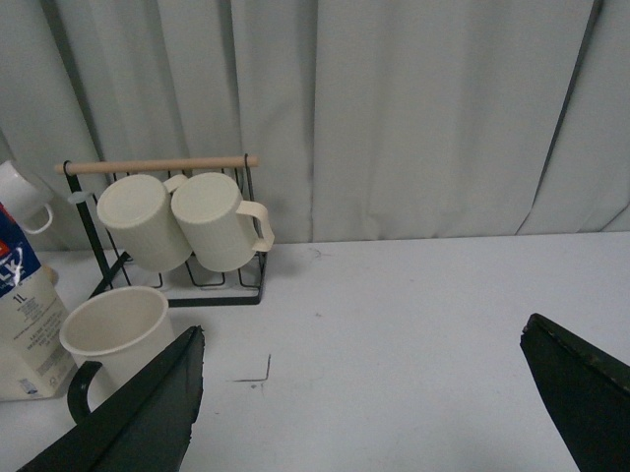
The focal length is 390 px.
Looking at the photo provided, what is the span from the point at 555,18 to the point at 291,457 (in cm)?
54.5

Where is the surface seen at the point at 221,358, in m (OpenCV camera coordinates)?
(-0.104, 0.131, 0.434)

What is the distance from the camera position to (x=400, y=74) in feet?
1.561

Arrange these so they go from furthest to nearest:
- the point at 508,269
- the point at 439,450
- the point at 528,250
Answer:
the point at 528,250
the point at 508,269
the point at 439,450

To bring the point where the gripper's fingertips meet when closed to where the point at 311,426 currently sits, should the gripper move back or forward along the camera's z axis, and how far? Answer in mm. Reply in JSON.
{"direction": "forward", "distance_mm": 261}

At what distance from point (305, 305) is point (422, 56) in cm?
33.9

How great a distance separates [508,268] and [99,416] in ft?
1.991

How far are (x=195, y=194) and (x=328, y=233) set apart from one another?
26.0 cm

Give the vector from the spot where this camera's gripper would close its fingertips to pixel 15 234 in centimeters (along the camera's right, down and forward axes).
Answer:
(-25.7, -2.8, 22.2)

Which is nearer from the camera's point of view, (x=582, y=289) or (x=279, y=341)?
(x=279, y=341)

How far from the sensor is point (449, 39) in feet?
1.500

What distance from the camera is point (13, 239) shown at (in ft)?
1.047

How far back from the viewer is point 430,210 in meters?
0.616

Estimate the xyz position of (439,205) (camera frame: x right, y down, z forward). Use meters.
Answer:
(0.193, -0.056, 0.609)

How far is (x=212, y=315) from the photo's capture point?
496 millimetres

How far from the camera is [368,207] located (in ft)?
1.979

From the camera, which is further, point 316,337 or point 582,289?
point 582,289

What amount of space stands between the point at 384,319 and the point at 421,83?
29.8cm

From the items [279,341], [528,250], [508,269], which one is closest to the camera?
[279,341]

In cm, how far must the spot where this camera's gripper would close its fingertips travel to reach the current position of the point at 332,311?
40.6

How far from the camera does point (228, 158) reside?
18.81 inches

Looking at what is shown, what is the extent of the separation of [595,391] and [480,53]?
1.608 ft

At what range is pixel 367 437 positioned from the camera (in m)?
0.352

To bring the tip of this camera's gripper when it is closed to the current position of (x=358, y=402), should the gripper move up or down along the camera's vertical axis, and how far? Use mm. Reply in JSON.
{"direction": "down", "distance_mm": 137}

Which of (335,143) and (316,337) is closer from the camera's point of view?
(316,337)

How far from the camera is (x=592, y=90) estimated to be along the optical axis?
497 mm

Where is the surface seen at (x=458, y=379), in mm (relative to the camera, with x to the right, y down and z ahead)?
(150, 145, 409)
